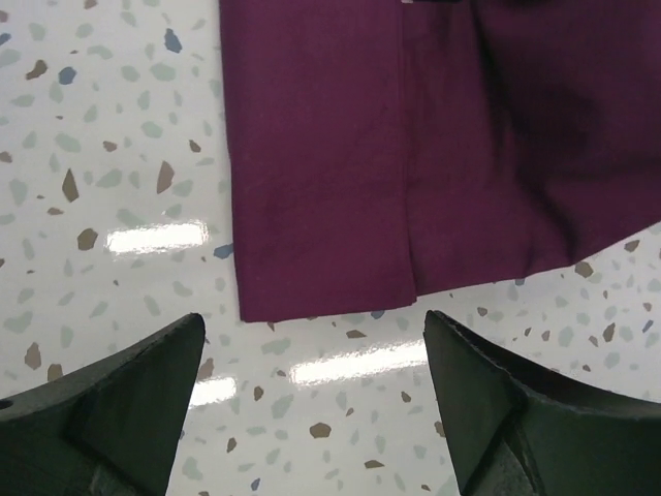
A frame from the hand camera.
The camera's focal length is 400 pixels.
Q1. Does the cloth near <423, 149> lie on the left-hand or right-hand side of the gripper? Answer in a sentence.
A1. Compared with the jaws, the cloth near <423, 149> is off to the right.

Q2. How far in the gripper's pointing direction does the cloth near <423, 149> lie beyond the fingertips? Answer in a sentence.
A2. In the pointing direction, the distance still to close between the jaws and the cloth near <423, 149> is 0.211m.

